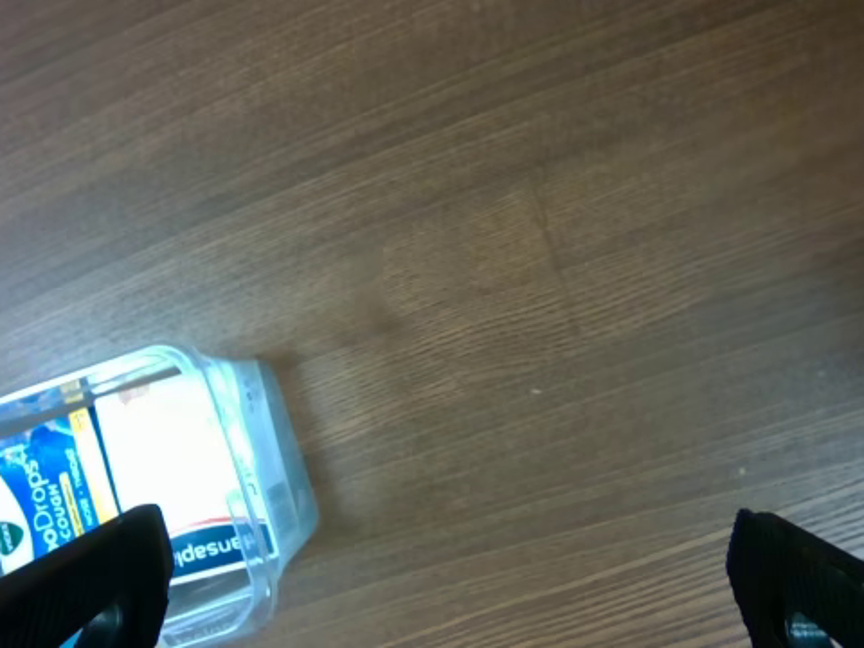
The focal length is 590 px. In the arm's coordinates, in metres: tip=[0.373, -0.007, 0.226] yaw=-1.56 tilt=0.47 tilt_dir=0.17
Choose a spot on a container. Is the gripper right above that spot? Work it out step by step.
Container: pixel (224, 395)
Going straight down, the gripper lands at: (498, 397)
Gap right in the image ≈ -0.144 m
Gap up in the image ≈ 0.003 m
Image right, in the arm's axes = (cos(yaw), sin(yaw)) = (cos(-1.56), sin(-1.56)) = (0.011, -1.000)
Image up, in the arm's axes = (-sin(yaw), cos(yaw)) = (1.000, 0.011)
Move = gap right × image right + gap up × image up = -0.144 × (0.011, -1.000) + 0.003 × (1.000, 0.011) = (0.001, 0.144) m
New position = tip + move = (0.373, -0.007) + (0.001, 0.144) = (0.374, 0.137) m
Distance to move = √(0.001² + 0.144²) = 0.144 m
Lined up (within 0.02 m)? 0.144 ≥ 0.02, so no
